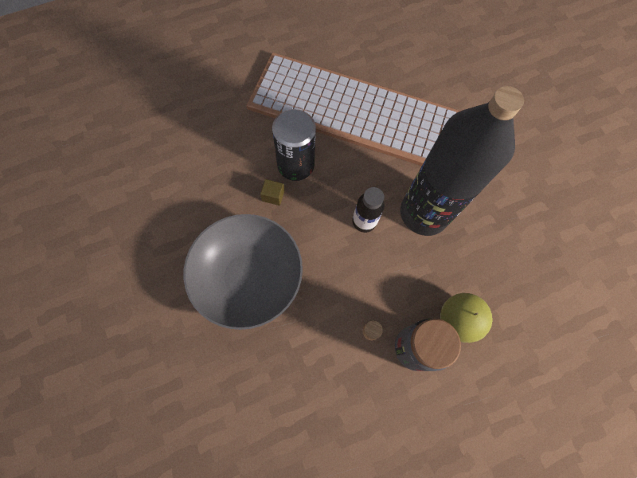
Range to the bowl at <243, 272>?
Roughly 67.0 centimetres from the viewpoint.
Which object has the greater depth, the spot at pixel <428, 130> or the bottle at <369, 209>?
The spot at pixel <428, 130>, by depth.
Of the two, the spot at pixel <314, 107> and the cylinder at <373, 331>, which is closest to the camera?
Looks like the cylinder at <373, 331>.
